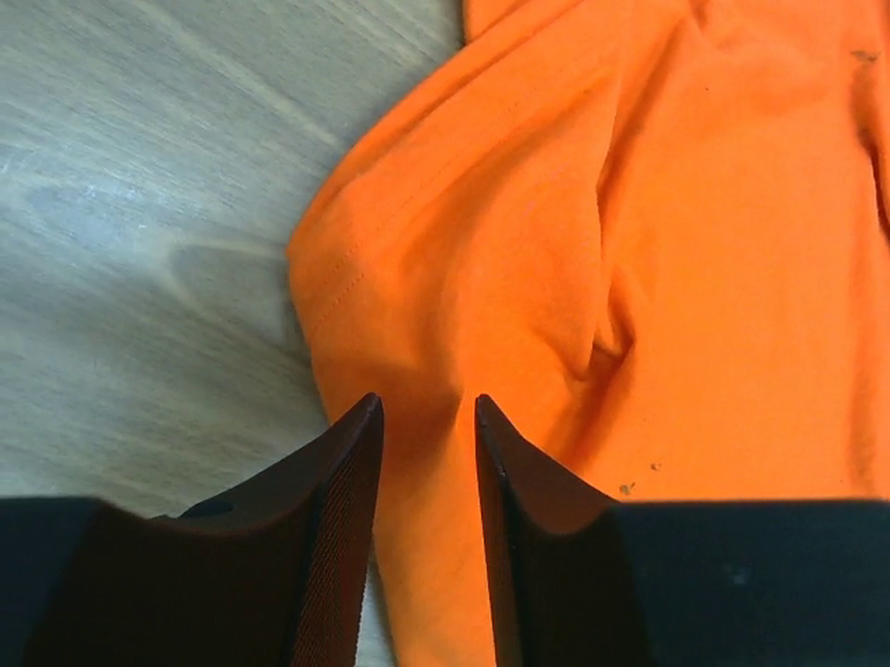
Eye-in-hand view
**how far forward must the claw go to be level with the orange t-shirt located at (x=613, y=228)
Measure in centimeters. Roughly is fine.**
8 cm forward.

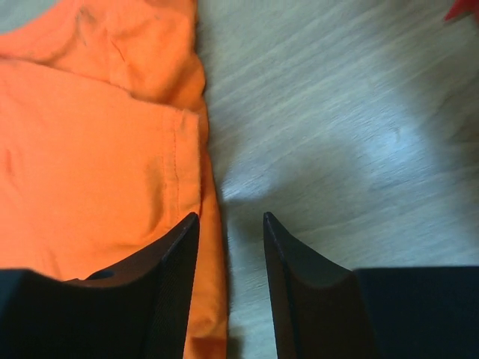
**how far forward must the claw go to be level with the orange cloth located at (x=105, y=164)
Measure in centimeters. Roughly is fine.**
5 cm forward.

